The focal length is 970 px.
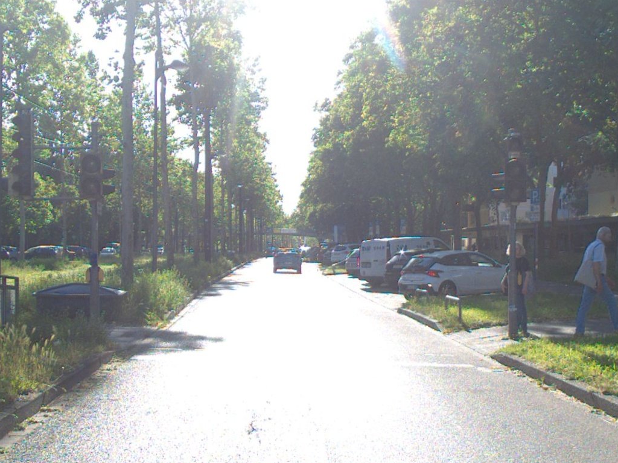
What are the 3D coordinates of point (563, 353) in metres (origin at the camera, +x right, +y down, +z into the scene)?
(3.33, 1.52, 12.71)

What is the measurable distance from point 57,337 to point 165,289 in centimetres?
781

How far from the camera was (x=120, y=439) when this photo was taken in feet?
25.6

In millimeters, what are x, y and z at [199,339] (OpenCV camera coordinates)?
(-1828, 1723, 16195)

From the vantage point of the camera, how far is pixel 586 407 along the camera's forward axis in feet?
32.0

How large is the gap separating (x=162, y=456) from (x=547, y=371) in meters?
6.39

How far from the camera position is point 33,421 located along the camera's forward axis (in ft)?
27.7

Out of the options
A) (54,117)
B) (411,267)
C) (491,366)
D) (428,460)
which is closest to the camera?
(428,460)

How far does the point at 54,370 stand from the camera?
10.2 meters

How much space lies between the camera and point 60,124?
69.9 meters

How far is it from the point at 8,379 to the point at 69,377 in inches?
45.0

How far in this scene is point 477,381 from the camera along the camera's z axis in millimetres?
11751

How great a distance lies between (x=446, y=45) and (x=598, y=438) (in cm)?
2813

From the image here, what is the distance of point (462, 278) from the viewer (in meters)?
28.7

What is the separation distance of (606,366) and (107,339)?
6995mm

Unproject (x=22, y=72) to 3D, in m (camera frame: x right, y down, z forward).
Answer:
(-16.69, -8.85, 56.72)

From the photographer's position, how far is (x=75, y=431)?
8046mm

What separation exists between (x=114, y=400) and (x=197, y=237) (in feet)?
119

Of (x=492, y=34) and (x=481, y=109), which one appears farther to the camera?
(x=481, y=109)

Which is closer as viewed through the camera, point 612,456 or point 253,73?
point 612,456

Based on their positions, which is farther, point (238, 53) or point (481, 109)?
point (238, 53)

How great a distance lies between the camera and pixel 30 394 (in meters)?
8.98

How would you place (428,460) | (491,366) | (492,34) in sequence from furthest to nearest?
(492,34)
(491,366)
(428,460)
